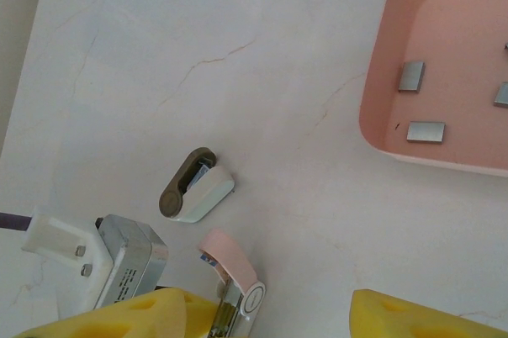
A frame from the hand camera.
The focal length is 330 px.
In gripper coordinates, the offset from the fingertips to the pink tray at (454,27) is 0.12 meters to the right, 0.07 meters up and 0.17 meters forward.
The lateral correction needed for the pink stapler is to the left.
